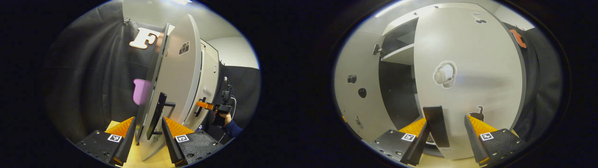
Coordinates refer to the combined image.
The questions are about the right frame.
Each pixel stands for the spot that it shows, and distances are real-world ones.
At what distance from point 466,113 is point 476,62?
0.380 ft

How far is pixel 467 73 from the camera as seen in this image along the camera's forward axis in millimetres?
137

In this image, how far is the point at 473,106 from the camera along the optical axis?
141 millimetres

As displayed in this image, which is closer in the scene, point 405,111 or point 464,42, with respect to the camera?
point 464,42

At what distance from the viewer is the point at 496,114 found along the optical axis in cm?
13.7

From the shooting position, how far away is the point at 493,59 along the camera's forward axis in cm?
12.8

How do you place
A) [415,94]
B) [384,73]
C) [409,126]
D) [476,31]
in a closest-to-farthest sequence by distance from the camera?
[409,126]
[476,31]
[384,73]
[415,94]

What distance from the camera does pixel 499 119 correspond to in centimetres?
13.6

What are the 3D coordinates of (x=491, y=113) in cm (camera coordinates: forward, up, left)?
(13.8, -7.4, -9.3)

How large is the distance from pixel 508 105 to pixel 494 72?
9.5 centimetres

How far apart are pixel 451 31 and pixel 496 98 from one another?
0.622 feet

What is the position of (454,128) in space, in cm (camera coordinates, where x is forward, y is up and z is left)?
(15.0, -11.8, -1.3)

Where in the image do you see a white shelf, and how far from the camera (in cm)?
[400, 55], 28.1 cm

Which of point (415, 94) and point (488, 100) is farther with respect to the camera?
point (415, 94)

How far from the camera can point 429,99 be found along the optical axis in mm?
149

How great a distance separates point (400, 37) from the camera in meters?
0.311

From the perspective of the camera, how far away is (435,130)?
0.374ft

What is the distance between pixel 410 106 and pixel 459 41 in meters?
0.521
